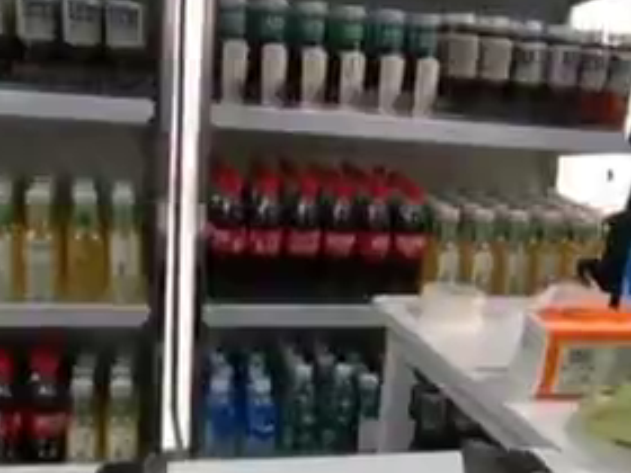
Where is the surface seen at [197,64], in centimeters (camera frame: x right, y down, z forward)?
(-18.1, -26.0, 116.5)

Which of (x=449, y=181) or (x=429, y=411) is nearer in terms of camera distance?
(x=429, y=411)

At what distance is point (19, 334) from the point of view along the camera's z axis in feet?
4.639

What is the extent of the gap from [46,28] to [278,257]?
1.834 feet

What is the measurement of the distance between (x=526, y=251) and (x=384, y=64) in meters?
0.464

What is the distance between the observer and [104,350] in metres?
1.456

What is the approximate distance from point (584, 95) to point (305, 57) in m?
0.581

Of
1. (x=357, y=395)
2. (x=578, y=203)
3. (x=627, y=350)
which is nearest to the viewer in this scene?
(x=627, y=350)

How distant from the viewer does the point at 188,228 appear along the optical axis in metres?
1.199

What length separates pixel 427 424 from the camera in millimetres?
1501

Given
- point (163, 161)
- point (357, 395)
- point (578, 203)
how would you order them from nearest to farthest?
point (163, 161) → point (357, 395) → point (578, 203)

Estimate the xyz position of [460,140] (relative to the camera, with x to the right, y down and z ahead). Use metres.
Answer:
(0.275, -0.178, 1.445)

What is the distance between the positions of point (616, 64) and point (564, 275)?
0.427 m

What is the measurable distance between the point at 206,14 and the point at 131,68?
0.735ft

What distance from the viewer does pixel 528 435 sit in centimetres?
76.9

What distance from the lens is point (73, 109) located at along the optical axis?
125.4 cm

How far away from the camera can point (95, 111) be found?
1271mm

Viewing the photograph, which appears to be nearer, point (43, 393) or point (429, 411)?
point (43, 393)

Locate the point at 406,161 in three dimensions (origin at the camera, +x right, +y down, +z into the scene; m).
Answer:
(0.209, -0.170, 1.750)

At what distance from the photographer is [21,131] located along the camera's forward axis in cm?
156.4

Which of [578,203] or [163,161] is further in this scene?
[578,203]

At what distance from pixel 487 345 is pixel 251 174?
64.9cm

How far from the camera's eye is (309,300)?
55.19 inches
